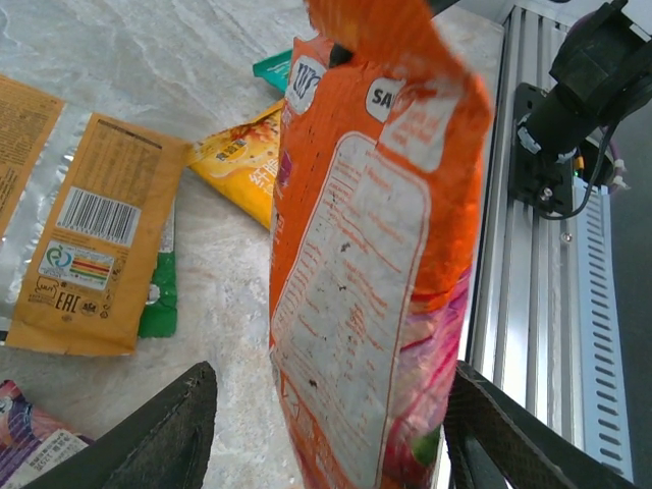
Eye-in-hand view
1. For the orange packet at [377, 214] to reach the yellow-orange packet at [236, 158], which depth direction relative to the camera is needed: farther or closer?
farther
2. Taking the orange packet at [377, 214] as the reference point, is the yellow-orange packet at [236, 158] to the right or to the left in the picture?
left
3. So in this shot, is the teal packet at [272, 68] right or left of the orange packet at [377, 214]?
left
4. depth check: moving the teal packet at [272, 68] to the orange packet at [377, 214], does it go closer to the camera or farther from it?
closer
5. If the robot picked up the yellow-orange packet at [236, 158] and carried it over to the teal packet at [272, 68], would it move up or down in the image?
up
